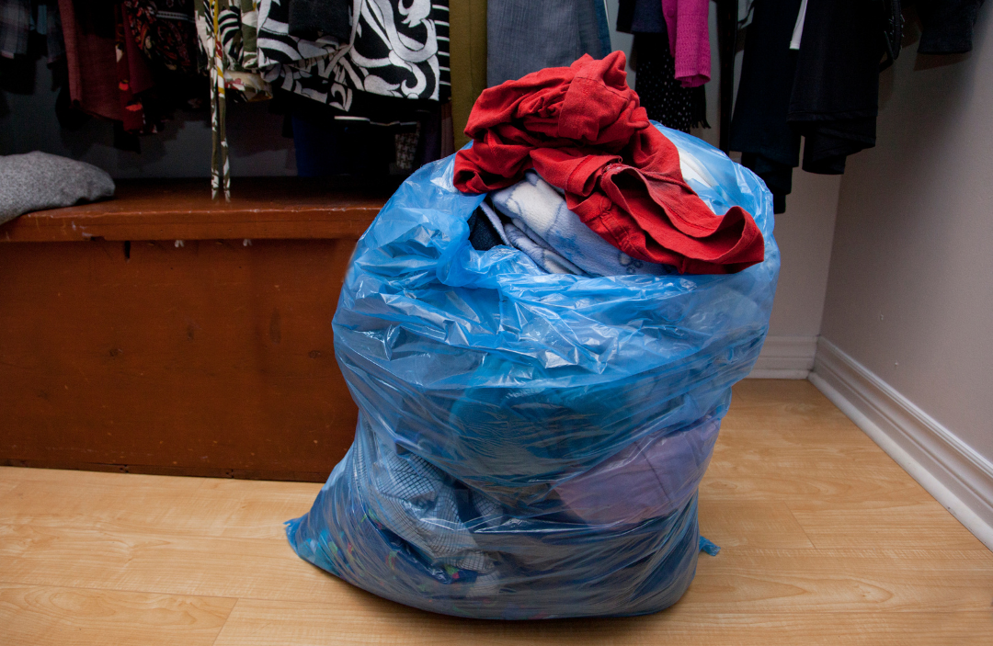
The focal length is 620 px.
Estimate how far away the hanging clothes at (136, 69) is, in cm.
112.4
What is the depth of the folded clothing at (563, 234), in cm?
65.0
